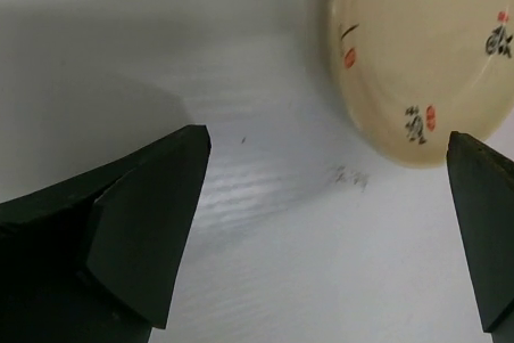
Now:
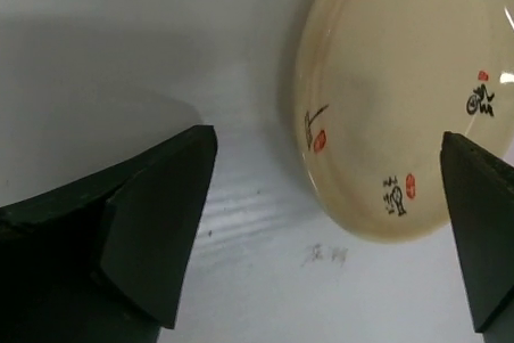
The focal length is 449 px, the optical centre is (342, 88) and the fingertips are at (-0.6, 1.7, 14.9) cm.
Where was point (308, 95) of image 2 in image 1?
[342, 11]
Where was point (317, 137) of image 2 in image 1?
[348, 53]
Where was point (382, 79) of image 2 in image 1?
[409, 7]
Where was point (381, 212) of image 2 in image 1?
[403, 138]
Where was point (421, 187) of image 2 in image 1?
[441, 119]
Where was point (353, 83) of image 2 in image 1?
[382, 7]
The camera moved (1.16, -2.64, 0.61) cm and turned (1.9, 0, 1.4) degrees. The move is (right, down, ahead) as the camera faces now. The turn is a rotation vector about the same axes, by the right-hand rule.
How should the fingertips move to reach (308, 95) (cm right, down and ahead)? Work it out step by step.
Match in image 1: (342, 11)
Lens distortion: small
Without the rotation = (342, 11) rotated by (-1.9, 0, -1.4) degrees = (340, 26)
Disparity in y = 26 − 95 = -69 px
Pixels from centre = 26 − 88 = -62 px
Depth = (focal length × move down − pixels from centre × move ahead) / disparity = (449 × (-2.64) − (-62) × 0.61) / (-69) = (-1185.36 − (-37.82)) / (-69) = -1147.54 / (-69) = 16.6 cm
Right of the camera = (x − centre x) × depth / focal length = (308 − 342) × 16.6 / 449 = -1.3 cm
Down from the camera = (y − centre y) × depth / focal length = (95 − 88) × 16.6 / 449 = 0.3 cm
Offset = (right, down, depth) − fingertips = (-1.3, 0.3, 16.6) − (-0.6, 1.7, 14.9) = (-0.7, -1.4, 1.7) cm
Between the fingers? no
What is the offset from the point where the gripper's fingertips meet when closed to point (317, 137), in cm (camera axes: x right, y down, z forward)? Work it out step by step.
Match in image 1: (348, 53)
Lens distortion: small
Without the rotation = (348, 53) rotated by (-1.9, 0, -1.4) degrees = (347, 68)
Disparity in y = 68 − 137 = -69 px
Pixels from centre = 68 − 88 = -20 px
Depth = (focal length × move down − pixels from centre × move ahead) / disparity = (449 × (-2.64) − (-20) × 0.61) / (-69) = (-1185.36 − (-12.2)) / (-69) = -1173.16 / (-69) = 17.0 cm
Right of the camera = (x − centre x) × depth / focal length = (317 − 342) × 17.0 / 449 = -0.9 cm
Down from the camera = (y − centre y) × depth / focal length = (137 − 88) × 17.0 / 449 = 1.9 cm
Offset = (right, down, depth) − fingertips = (-0.9, 1.9, 17.0) − (-0.6, 1.7, 14.9) = (-0.3, 0.2, 2.1) cm
Between the fingers? maybe
